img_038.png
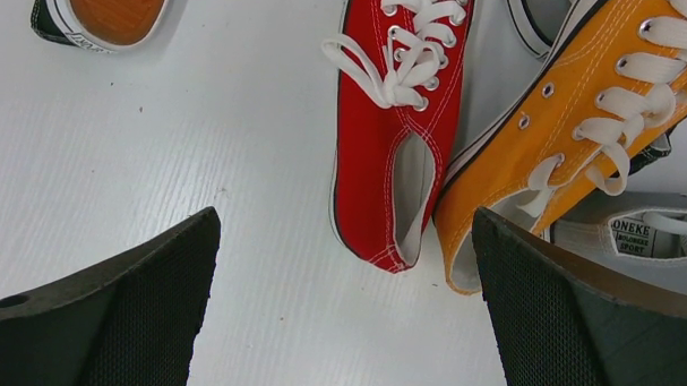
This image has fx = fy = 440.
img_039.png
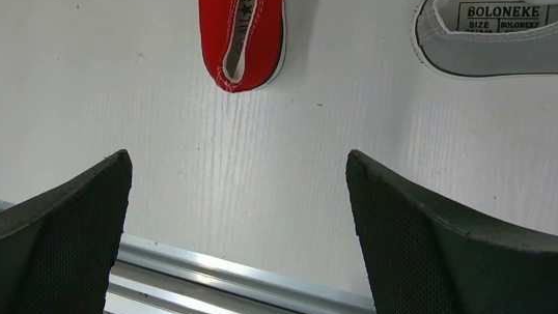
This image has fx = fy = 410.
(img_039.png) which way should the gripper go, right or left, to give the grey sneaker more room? Left
